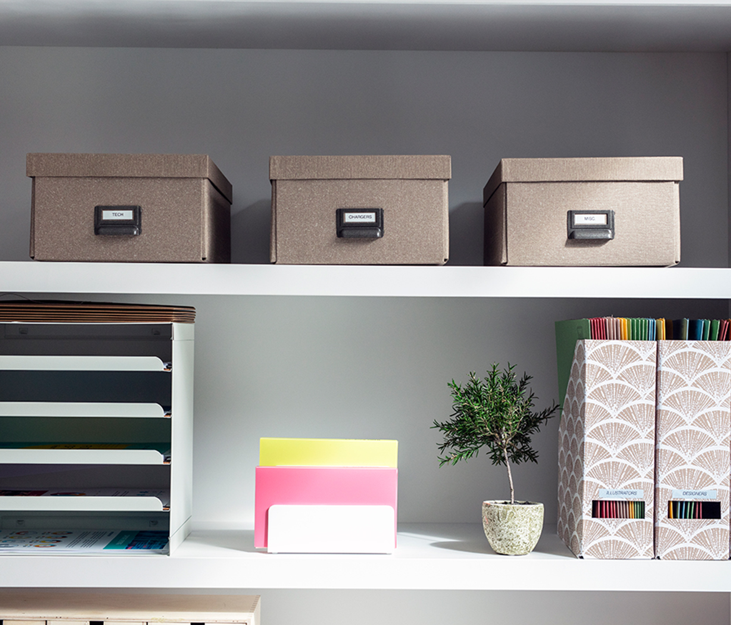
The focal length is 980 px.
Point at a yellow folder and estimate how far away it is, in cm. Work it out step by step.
Pixel: (327, 452)
Edge pixels: (258, 452), (398, 452)
Span in pixels = 398 − 258 = 140 px
Real span ≈ 20.4 cm
Distance = focal length × real span ÷ span in pixels = 980 × 20.4 ÷ 140 = 142.8 cm
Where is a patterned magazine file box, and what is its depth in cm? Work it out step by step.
Pixel: (608, 451)
Edge pixels: (604, 556), (613, 341)
Span in pixels = √((613 − 604)² + (556 − 341)²) = 215 px
Real span ≈ 30.3 cm
Distance = focal length × real span ÷ span in pixels = 980 × 30.3 ÷ 215 = 138.1 cm
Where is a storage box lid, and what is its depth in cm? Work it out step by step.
Pixel: (128, 167)
Edge pixels: (25, 162), (230, 182)
Span in pixels = √((230 − 25)² + (182 − 162)²) = 206 px
Real span ≈ 29.3 cm
Distance = focal length × real span ÷ span in pixels = 980 × 29.3 ÷ 206 = 139.4 cm
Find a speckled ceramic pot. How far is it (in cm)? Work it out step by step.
Pixel: (512, 525)
Edge pixels: (482, 522), (542, 530)
Span in pixels = √((542 − 482)² + (530 − 522)²) = 61 px
Real span ≈ 8.6 cm
Distance = focal length × real span ÷ span in pixels = 980 × 8.6 ÷ 61 = 138.2 cm
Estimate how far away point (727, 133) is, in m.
1.662
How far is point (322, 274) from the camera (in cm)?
139.0
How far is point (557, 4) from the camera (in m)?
1.449
